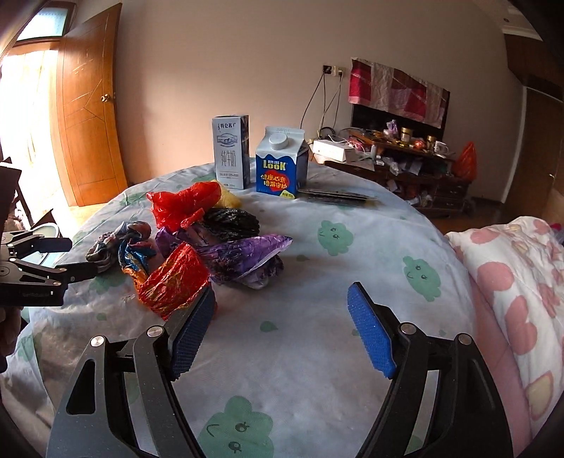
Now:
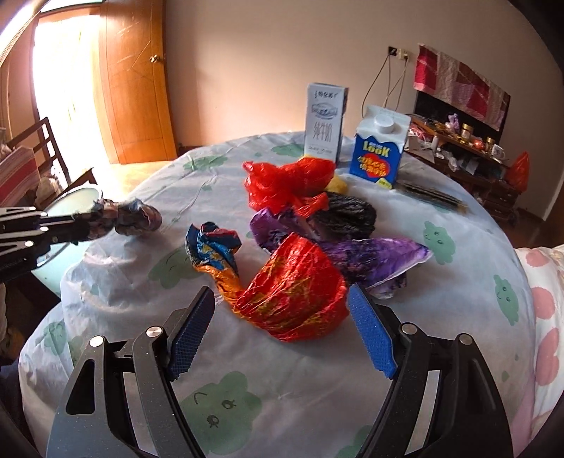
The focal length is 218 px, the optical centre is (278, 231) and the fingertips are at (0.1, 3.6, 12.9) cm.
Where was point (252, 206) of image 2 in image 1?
[158, 227]
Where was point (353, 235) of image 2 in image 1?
[234, 240]
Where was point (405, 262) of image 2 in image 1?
[268, 253]
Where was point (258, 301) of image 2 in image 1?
[149, 290]
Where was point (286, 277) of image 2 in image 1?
[168, 272]
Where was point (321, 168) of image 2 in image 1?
[207, 189]
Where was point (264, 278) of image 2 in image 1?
[157, 275]
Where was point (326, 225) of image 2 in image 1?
[216, 235]
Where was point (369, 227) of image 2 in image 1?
[253, 232]
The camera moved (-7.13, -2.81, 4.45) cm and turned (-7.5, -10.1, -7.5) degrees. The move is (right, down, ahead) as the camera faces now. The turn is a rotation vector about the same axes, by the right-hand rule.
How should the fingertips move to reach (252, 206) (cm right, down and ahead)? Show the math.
Match in image 1: (158, 227)
Lens distortion: too large to triangulate
Depth by eye ≈ 20.1 cm
Right of the camera = (x - centre x) * depth / focal length = (252 - 278) * 20.1 / 218 = -2.4 cm
Down from the camera = (y - centre y) * depth / focal length = (206 - 231) * 20.1 / 218 = -2.3 cm
From the fingertips = (right, down, depth) - fingertips = (-2.4, -2.3, 20.1) - (0.1, 3.6, 12.9) = (-2.5, -5.9, 7.2) cm
Between the fingers? no
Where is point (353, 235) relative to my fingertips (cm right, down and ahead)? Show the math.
Match in image 1: (234, 240)
Lens distortion: small
With the camera's turn undone = (234, 240) rotated by (7.5, 10.1, 7.5) degrees = (274, 208)
Shift in x = 274 - 353 = -79 px
Pixels from centre = 274 - 278 = -4 px
Depth = (focal length * move right - pixels from centre * move ahead) / shift = (218 * (-7.13) - (-4) * 4.45) / (-79) = (-1554.34 - (-17.8)) / (-79) = -1536.54 / (-79) = 19.4 cm
Right of the camera ≈ 6.9 cm
Down from the camera ≈ 0.4 cm
From the fingertips = (right, down, depth) - fingertips = (6.9, 0.4, 19.4) - (0.1, 3.6, 12.9) = (6.8, -3.2, 6.5) cm
Between the fingers? no
